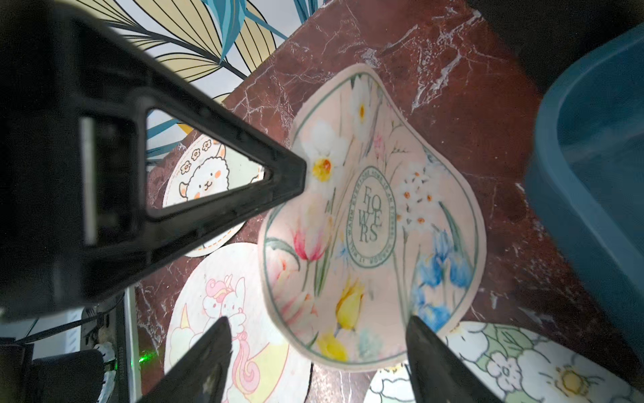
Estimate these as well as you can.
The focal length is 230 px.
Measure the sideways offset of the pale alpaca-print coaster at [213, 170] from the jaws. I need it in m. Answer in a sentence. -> The left/right gap between the gripper fingers and the pale alpaca-print coaster at [213, 170] measures 0.143 m to the left.
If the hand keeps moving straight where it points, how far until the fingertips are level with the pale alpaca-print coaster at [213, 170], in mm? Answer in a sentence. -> Measured along the approach axis, the fingertips are short of the pale alpaca-print coaster at [213, 170] by 230 mm.
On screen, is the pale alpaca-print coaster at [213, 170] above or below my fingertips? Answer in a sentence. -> In the picture, the pale alpaca-print coaster at [213, 170] is above the fingertips.
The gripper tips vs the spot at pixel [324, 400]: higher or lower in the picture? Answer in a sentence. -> The gripper tips are higher in the picture.
